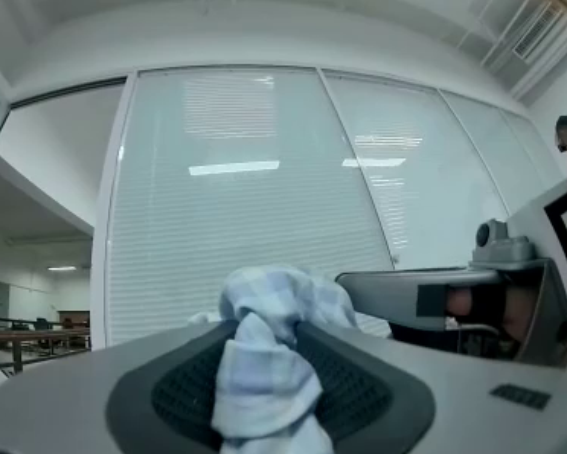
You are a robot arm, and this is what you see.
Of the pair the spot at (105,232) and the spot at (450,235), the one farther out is the spot at (450,235).
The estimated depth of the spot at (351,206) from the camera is 0.94 m.
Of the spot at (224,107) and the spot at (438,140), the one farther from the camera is the spot at (438,140).
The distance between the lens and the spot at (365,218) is 0.94 m.
